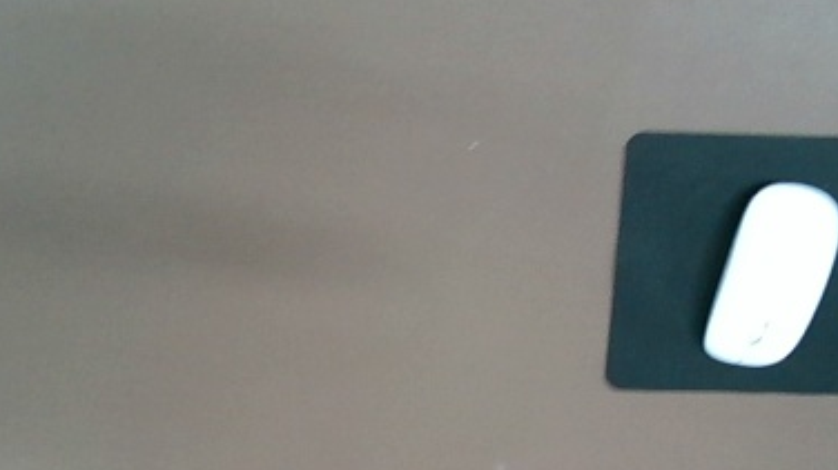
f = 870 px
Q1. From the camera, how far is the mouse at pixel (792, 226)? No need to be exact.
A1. ~0.48 m

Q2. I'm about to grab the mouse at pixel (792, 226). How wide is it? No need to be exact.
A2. ~0.06 m

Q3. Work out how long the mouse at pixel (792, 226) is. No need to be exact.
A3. ~0.11 m

